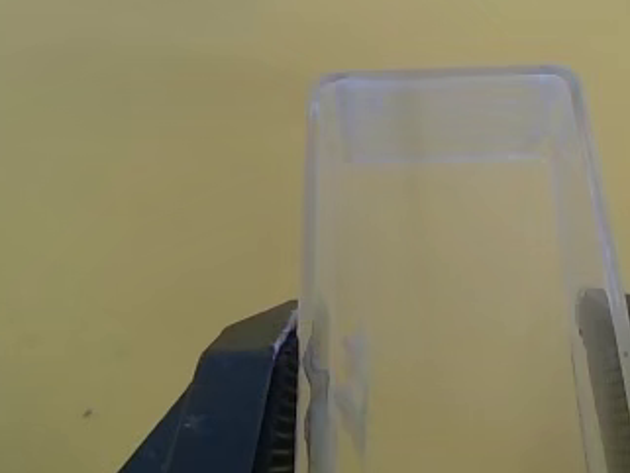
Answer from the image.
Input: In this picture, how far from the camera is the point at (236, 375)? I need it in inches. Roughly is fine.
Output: 3 in
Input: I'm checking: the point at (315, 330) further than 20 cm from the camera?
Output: No
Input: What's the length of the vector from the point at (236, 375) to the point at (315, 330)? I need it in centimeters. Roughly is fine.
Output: 2 cm
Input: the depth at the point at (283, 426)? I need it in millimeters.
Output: 73 mm
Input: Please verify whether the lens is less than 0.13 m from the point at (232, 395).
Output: Yes
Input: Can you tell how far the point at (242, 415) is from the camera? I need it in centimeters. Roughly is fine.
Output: 7 cm
